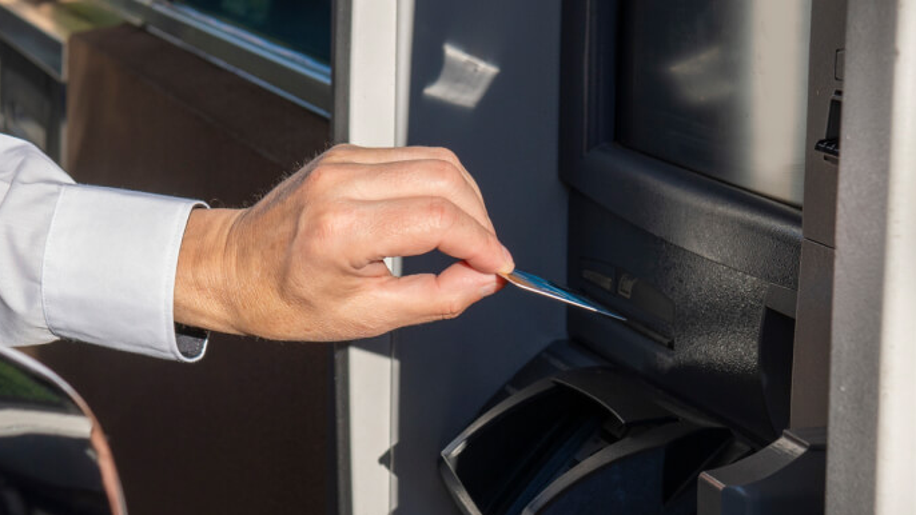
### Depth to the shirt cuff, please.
Roughly 37.8 inches.

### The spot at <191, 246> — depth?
About 37.4 inches from the camera.

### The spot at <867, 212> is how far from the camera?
Close to 25.5 inches.

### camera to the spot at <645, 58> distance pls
The camera is 38.2 inches from the spot at <645, 58>.

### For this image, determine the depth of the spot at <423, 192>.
Roughly 33.8 inches.

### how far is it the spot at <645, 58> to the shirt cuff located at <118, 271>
Roughly 11.8 inches in a straight line.

